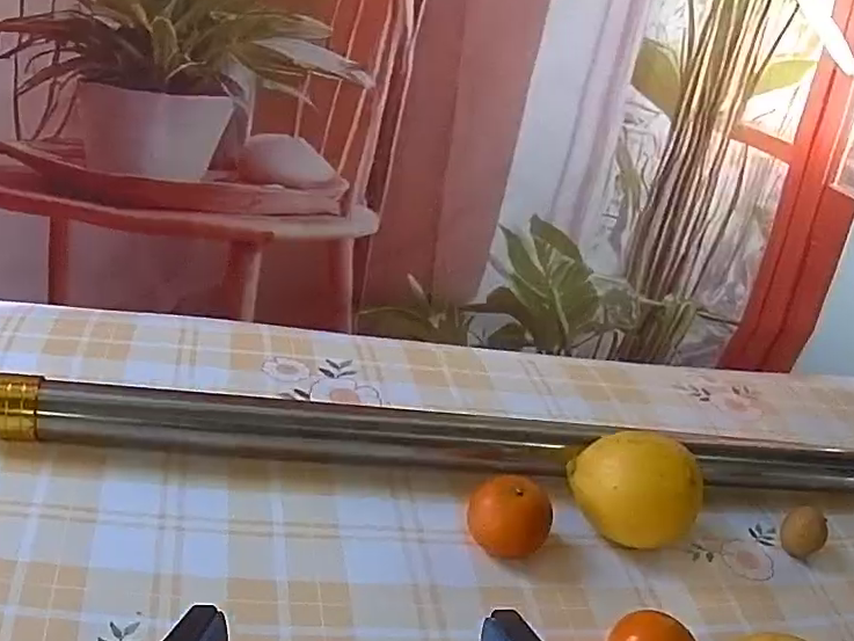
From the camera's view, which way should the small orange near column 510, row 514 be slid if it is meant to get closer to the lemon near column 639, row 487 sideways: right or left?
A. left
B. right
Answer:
B
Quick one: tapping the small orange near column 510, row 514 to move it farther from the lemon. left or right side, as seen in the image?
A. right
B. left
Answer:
A
